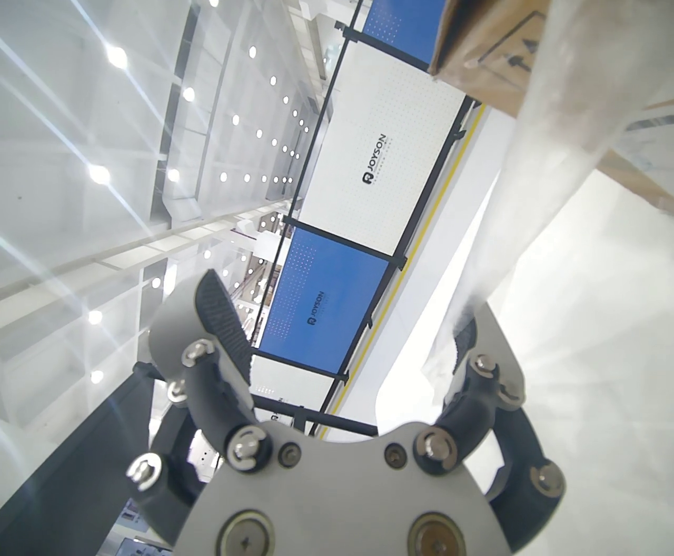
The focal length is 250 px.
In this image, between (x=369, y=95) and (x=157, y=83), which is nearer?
(x=369, y=95)

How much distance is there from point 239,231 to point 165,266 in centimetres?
158.8

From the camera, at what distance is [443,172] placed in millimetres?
2167

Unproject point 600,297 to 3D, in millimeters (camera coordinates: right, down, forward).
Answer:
(168, 13, 155)

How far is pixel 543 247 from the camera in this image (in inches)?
8.37

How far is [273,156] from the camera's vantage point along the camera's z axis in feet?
20.040

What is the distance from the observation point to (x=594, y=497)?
11.8 cm

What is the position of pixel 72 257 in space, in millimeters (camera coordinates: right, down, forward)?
(-3765, -289, 3246)

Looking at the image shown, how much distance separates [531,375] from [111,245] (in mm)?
5305

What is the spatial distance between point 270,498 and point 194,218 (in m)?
5.925

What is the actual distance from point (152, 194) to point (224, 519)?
18.363 ft

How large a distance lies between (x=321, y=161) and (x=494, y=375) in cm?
225.1

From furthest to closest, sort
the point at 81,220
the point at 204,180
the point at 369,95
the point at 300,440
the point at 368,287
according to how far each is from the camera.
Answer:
the point at 204,180, the point at 81,220, the point at 368,287, the point at 369,95, the point at 300,440

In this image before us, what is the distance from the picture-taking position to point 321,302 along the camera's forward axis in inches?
100.49

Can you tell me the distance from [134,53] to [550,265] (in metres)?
5.492

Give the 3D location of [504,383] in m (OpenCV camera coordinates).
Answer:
(0.054, 0.036, 0.084)

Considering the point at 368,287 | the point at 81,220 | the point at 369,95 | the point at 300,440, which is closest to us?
the point at 300,440

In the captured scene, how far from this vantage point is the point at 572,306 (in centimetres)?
17.2

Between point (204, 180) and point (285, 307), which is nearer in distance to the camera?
point (285, 307)

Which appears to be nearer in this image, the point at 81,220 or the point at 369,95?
the point at 369,95

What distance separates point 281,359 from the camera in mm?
2803

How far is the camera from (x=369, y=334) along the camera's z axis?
2.554m

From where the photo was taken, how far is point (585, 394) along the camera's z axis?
0.146 m
